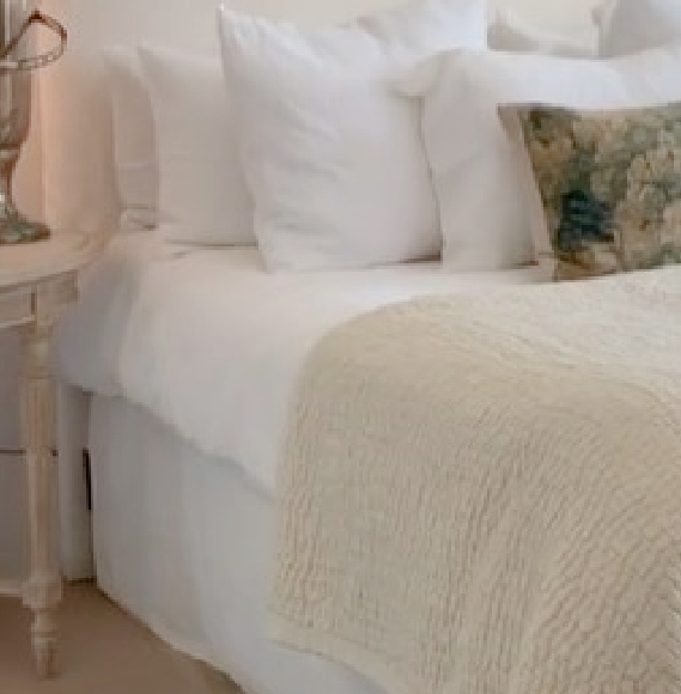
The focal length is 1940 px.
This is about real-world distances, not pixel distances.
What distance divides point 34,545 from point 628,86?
1237 millimetres

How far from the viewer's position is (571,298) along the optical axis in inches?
101

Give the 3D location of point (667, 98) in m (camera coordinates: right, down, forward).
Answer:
(0.55, -0.42, 3.23)

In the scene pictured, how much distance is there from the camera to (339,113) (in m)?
3.19

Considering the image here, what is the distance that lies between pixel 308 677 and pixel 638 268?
77cm

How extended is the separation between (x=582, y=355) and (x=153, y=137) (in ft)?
4.69

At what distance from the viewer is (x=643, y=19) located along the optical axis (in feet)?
11.6

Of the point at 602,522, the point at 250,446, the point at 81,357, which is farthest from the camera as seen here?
the point at 81,357

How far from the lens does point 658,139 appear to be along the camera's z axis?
2945mm

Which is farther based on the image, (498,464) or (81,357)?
(81,357)

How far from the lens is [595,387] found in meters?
2.15

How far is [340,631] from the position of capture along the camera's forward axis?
2.46 m

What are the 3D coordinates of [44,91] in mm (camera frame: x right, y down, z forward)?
(-546, -472, 3573)

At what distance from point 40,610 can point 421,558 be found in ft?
3.53

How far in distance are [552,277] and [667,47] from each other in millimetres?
625

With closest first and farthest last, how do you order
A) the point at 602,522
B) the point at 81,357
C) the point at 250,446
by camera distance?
the point at 602,522
the point at 250,446
the point at 81,357

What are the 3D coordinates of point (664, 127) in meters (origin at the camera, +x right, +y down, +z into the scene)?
(0.50, -0.34, 2.96)

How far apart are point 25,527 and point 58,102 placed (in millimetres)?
813

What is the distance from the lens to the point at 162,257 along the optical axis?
3351 millimetres

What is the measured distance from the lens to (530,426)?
2.14m

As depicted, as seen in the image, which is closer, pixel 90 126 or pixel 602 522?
pixel 602 522

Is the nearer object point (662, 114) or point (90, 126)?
point (662, 114)

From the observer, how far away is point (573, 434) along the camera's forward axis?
2.08m
